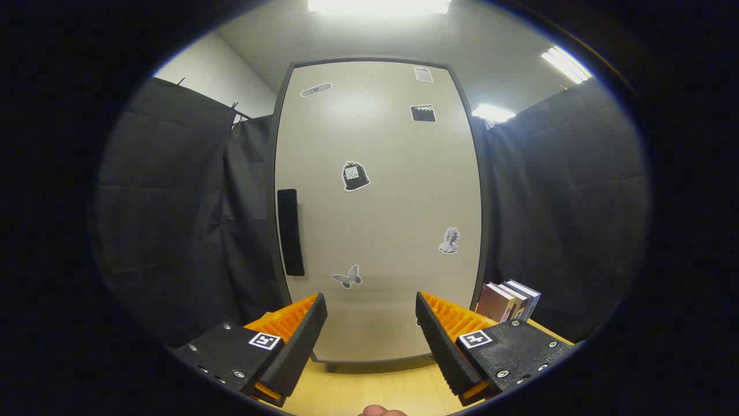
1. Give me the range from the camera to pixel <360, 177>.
295 mm
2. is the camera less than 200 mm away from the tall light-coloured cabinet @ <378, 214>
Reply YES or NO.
NO
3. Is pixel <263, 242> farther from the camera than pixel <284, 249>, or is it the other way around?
pixel <263, 242>
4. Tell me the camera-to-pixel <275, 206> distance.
289 mm
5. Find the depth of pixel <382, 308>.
306 mm
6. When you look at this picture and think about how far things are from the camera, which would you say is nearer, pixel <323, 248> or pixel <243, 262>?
pixel <323, 248>
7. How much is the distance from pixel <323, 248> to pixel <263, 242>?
877 mm
